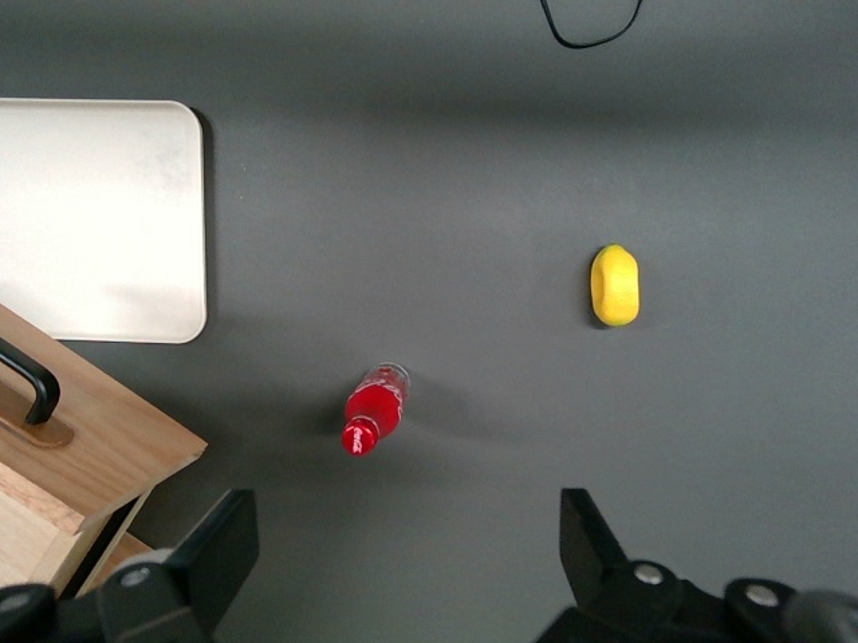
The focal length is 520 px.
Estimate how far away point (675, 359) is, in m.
0.588
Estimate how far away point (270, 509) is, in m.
0.625
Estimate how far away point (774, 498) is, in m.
0.603
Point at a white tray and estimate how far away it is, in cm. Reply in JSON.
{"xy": [102, 255], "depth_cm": 59.6}
